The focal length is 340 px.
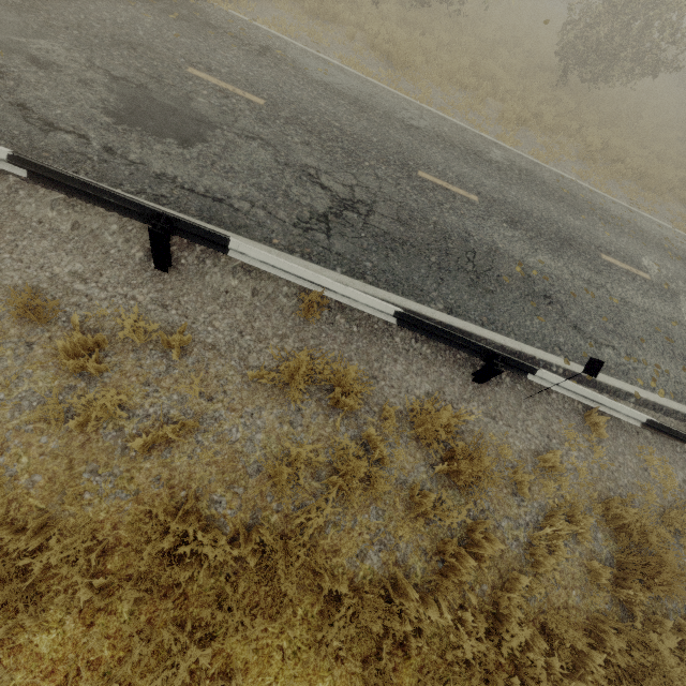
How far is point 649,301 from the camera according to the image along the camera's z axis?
8023 mm

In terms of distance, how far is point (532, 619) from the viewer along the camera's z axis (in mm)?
4172

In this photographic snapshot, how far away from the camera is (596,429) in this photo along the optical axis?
18.9 feet

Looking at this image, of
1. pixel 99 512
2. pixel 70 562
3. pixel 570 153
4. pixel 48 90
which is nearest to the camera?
pixel 70 562

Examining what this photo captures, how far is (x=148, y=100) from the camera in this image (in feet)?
19.4

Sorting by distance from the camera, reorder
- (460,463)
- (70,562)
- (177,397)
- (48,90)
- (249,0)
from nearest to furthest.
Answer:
(70,562) → (177,397) → (460,463) → (48,90) → (249,0)

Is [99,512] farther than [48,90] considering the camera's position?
No

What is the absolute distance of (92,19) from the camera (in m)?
6.46

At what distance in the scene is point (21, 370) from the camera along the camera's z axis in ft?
11.9

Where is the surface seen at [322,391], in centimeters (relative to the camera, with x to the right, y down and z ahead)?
(-28, 66, 461)

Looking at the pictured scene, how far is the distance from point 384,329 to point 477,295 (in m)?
2.10

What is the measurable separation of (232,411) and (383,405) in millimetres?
2001

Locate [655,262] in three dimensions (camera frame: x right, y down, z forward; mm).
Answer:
(8348, -2162, 9164)

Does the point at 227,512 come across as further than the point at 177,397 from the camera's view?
No

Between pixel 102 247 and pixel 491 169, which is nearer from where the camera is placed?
pixel 102 247

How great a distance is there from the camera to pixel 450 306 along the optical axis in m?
5.96

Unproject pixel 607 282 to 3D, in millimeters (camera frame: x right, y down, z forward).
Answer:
(6039, -1384, 7840)

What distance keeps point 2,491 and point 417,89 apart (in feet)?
41.9

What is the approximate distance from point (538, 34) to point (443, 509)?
74.9ft

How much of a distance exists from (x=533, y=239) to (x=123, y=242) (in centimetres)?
794

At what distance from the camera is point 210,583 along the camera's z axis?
3.12 metres

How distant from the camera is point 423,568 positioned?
13.2 feet

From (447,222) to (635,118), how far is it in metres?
16.3
